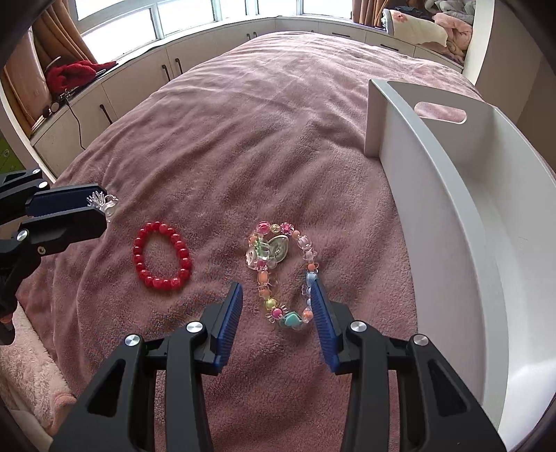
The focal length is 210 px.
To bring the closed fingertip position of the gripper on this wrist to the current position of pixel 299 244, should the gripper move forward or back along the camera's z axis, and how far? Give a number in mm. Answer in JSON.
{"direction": "forward", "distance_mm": 44}

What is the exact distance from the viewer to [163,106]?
29.8cm

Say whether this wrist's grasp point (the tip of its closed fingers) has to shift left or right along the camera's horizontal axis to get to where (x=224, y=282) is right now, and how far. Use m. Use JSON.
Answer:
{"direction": "left", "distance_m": 0.043}

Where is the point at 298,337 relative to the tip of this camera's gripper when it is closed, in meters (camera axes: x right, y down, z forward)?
(0.014, 0.039, 0.009)

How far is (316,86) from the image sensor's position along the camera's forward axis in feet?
0.966

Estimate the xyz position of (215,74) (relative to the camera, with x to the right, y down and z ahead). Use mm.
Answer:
(-132, -331, 347)

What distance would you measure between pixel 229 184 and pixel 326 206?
0.316 ft

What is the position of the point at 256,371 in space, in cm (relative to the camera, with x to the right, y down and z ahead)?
(-1.5, 9.9, 12.7)

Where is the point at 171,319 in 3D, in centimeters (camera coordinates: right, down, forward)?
(-8.6, 7.2, 14.7)

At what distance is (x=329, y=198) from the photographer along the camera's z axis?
0.194 m

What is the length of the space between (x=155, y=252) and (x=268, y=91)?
0.288 metres

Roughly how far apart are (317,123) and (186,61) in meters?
1.019

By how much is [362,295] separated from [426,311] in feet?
0.175

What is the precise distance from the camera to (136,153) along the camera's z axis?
0.799ft

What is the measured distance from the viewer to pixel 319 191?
0.198 metres

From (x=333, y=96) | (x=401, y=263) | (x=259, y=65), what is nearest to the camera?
(x=401, y=263)

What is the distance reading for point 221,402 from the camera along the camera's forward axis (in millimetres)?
115

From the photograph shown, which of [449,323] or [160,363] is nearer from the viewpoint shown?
[160,363]

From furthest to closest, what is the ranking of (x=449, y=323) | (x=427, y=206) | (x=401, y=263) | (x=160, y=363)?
1. (x=401, y=263)
2. (x=427, y=206)
3. (x=449, y=323)
4. (x=160, y=363)

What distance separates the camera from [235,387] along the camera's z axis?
0.121 meters

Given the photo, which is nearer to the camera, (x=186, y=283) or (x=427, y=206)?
(x=427, y=206)

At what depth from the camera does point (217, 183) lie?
0.678ft

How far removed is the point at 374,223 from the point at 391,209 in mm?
30

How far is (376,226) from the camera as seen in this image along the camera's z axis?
177 millimetres

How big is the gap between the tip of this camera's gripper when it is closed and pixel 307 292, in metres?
0.035

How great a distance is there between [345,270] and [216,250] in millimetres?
108

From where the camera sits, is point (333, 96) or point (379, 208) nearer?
point (379, 208)
